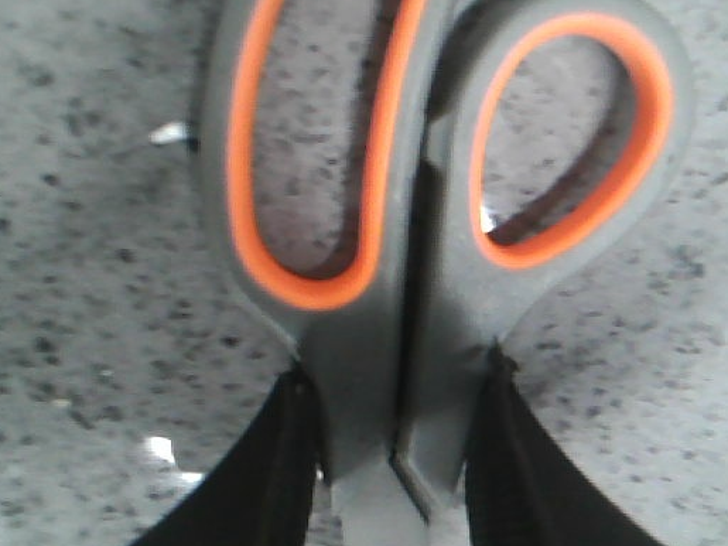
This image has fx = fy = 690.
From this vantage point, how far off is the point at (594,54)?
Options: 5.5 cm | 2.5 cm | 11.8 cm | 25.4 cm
11.8 cm

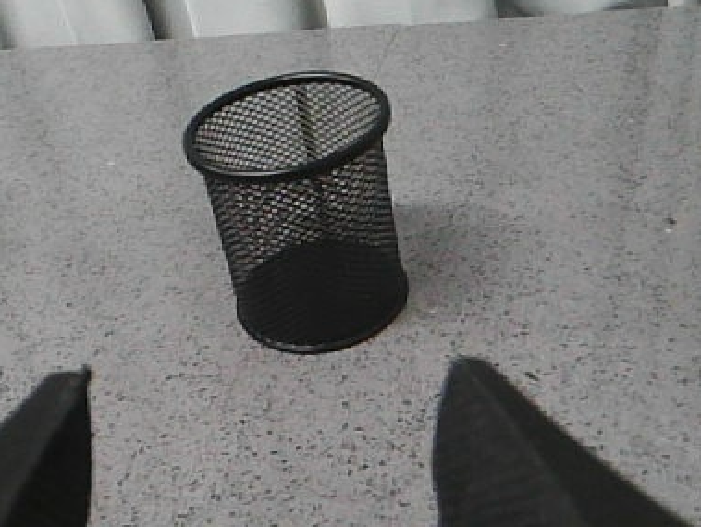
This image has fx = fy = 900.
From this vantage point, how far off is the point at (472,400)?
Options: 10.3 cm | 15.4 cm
10.3 cm

